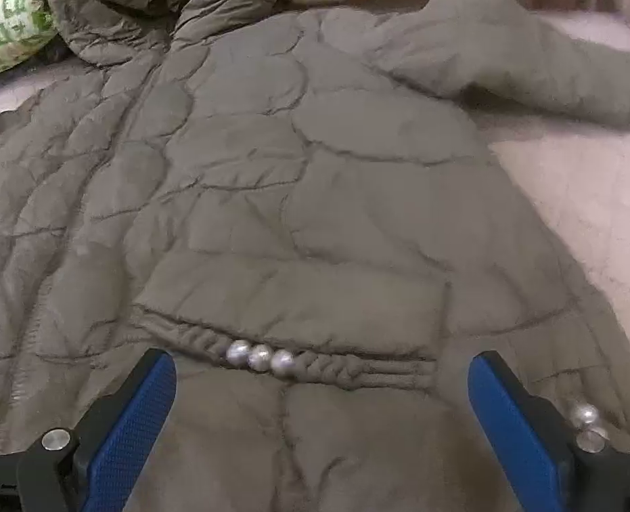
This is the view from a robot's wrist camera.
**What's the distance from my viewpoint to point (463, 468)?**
About 11.6 centimetres.

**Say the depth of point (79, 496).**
About 5.8 centimetres.

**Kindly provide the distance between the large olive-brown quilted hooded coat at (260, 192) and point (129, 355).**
About 11.0 centimetres.

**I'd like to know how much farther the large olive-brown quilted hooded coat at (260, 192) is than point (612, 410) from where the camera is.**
About 11.2 centimetres.

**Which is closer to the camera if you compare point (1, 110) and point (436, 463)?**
Point (436, 463).

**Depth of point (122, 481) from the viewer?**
About 7.1 centimetres.

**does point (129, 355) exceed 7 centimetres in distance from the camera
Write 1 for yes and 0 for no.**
1

